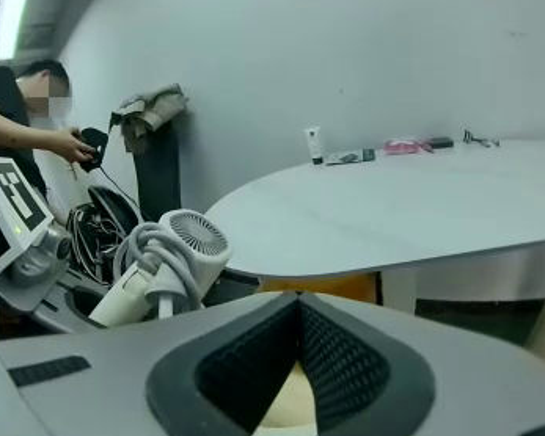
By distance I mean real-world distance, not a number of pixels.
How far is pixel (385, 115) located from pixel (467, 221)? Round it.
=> roughly 51 cm
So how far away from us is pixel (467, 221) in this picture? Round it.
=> Roughly 26 cm.
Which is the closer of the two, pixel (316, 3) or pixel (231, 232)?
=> Pixel (231, 232), it seems.
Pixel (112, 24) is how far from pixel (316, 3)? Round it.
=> I'd say 143 cm.
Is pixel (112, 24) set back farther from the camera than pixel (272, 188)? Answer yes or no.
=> yes
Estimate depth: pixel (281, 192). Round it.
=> Maybe 56 cm.
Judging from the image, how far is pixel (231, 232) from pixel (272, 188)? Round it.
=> Straight line: 21 cm.
